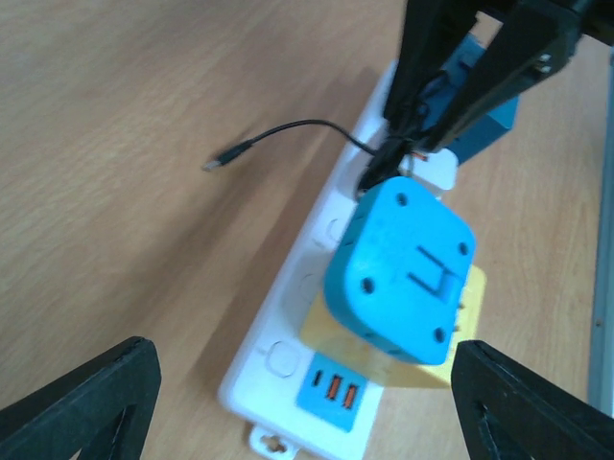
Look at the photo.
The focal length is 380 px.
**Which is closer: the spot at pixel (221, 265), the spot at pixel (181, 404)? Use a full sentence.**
Between the spot at pixel (221, 265) and the spot at pixel (181, 404), the one closer to the camera is the spot at pixel (181, 404).

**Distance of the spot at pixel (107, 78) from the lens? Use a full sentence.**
Relative to the camera, the spot at pixel (107, 78) sits at a depth of 249 mm.

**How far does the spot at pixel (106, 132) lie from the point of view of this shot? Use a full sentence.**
The camera's distance to the spot at pixel (106, 132) comes out to 234 mm.

